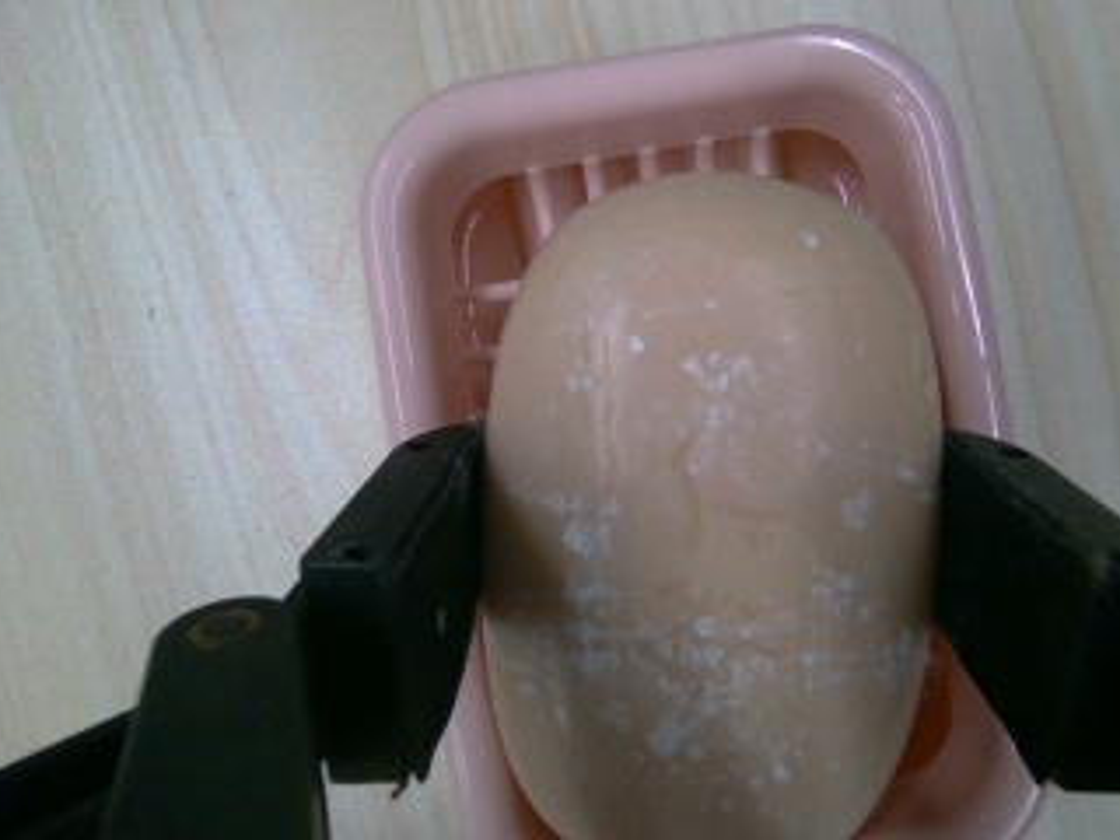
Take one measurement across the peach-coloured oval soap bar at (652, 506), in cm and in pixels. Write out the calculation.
Real size ≈ 4.9 cm
Edge pixels: (486, 504), (934, 512)
Size in pixels = √((934 - 486)² + (512 - 504)²) = 448 px
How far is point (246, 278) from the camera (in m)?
0.138
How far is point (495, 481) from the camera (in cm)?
8.2
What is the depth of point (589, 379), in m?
0.077
